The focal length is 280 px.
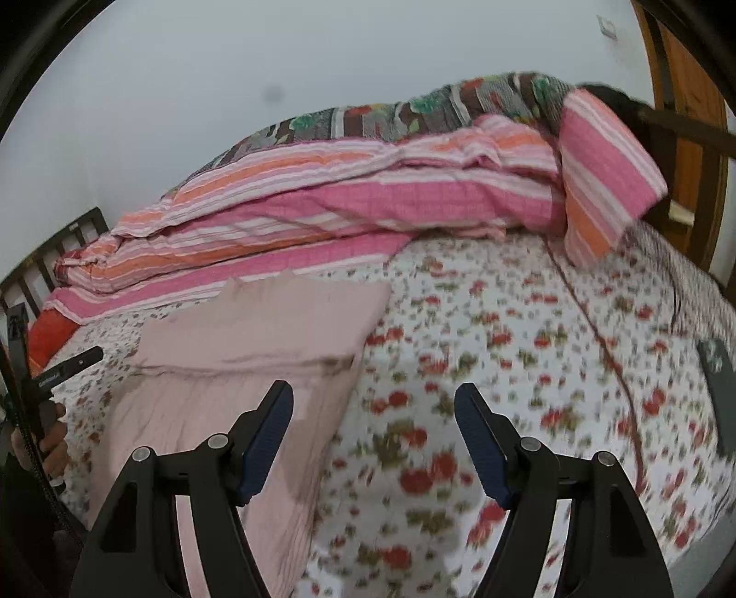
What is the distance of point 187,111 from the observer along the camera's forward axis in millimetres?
563

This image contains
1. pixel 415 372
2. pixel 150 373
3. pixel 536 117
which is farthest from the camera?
pixel 536 117

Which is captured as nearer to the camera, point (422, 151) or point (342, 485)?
point (342, 485)

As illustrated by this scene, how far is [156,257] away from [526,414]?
0.757 meters

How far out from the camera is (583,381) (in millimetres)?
197

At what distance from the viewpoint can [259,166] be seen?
47.2 cm

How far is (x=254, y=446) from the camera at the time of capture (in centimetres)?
7.2

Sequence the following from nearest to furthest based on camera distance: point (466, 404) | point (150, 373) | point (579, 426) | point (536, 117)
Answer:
1. point (466, 404)
2. point (579, 426)
3. point (150, 373)
4. point (536, 117)

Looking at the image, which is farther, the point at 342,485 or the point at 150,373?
the point at 150,373

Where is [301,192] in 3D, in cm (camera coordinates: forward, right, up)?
(45.1, -12.7, 20.9)

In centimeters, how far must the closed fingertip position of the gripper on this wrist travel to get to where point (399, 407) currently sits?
10.3

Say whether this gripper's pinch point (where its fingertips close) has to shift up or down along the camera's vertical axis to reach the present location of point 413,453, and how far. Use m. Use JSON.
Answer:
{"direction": "down", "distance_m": 0.065}

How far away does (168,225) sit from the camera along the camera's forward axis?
483 mm

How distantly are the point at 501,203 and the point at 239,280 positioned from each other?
1.570 feet

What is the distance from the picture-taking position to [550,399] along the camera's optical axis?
0.640 feet

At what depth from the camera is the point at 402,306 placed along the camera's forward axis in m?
0.351

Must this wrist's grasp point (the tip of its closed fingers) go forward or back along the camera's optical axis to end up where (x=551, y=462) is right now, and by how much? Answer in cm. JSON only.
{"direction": "back", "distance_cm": 7.0}

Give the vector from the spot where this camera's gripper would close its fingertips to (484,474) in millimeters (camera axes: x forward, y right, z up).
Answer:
(-57, 33, -13)

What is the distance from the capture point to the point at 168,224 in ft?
1.583

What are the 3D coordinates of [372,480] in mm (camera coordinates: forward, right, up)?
(175, -1, -118)

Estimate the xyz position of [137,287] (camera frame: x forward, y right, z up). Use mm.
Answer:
(582, -657, 72)

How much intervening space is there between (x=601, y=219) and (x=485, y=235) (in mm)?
233

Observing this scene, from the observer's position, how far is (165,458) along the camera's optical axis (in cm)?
6.2

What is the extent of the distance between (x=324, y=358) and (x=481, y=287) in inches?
8.56

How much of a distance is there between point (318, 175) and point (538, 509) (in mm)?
510

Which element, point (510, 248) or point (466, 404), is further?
point (510, 248)

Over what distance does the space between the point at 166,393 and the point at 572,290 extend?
21.75 inches
